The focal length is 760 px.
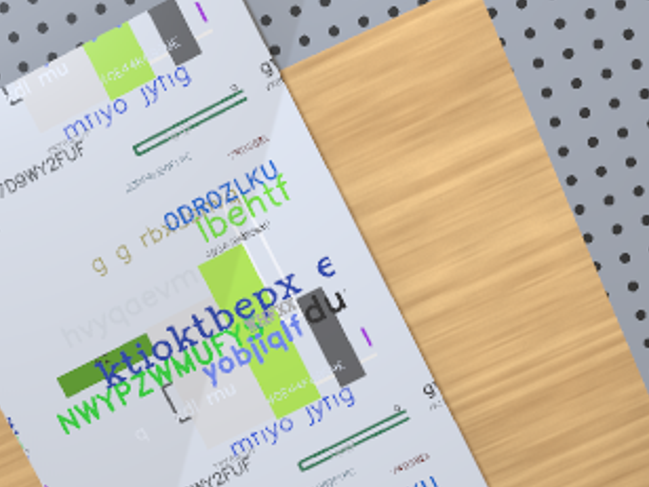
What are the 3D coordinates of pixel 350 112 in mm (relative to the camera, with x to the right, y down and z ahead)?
(10, -52, 305)

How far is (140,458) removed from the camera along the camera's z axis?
0.30 m

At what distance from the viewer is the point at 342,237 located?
300 mm

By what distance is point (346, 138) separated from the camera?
30.6 cm

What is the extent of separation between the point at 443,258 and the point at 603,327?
71mm

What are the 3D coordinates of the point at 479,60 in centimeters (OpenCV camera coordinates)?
(6.0, -7.3, 31.1)

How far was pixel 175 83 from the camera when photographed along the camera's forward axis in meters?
0.28

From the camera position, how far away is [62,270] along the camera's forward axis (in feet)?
0.93

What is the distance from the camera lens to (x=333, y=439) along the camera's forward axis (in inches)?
12.19

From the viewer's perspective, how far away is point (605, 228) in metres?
0.33

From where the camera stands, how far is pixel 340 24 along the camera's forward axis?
301 millimetres

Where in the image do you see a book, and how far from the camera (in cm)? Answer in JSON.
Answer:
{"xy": [180, 308], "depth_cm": 29.3}
